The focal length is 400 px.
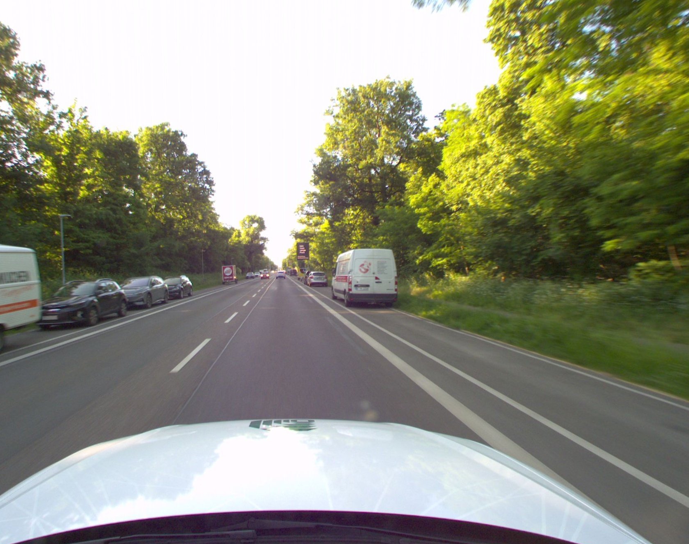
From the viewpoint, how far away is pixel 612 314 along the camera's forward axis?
1193 centimetres

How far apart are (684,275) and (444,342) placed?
819 centimetres

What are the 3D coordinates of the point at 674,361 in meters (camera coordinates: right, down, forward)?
(4.41, 1.21, 6.38)

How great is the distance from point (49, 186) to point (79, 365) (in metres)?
32.0

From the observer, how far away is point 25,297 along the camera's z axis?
26.7 feet

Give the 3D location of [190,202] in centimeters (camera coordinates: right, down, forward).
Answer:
(-2449, -1083, 5952)

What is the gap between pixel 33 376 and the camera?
5561mm

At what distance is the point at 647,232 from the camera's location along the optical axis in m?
12.4

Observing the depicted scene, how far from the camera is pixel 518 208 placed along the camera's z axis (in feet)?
59.1

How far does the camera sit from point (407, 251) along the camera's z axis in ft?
98.9

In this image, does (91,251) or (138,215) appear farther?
(138,215)

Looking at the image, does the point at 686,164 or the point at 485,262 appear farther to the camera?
the point at 485,262

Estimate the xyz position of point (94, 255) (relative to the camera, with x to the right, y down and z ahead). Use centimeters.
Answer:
(-2234, -147, 3219)

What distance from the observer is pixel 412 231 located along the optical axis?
34.1 metres

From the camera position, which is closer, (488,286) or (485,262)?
(488,286)

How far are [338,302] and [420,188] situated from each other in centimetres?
2015

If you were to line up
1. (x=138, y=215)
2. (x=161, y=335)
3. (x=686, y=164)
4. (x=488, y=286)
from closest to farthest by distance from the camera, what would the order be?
(x=161, y=335)
(x=686, y=164)
(x=488, y=286)
(x=138, y=215)

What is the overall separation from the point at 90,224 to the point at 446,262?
30.0m

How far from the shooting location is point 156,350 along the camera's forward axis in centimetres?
740

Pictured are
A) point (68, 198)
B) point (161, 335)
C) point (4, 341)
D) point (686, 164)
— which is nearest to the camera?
point (4, 341)

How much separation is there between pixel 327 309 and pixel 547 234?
980 centimetres

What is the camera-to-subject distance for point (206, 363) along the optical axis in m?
6.43

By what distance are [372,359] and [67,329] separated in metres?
9.90
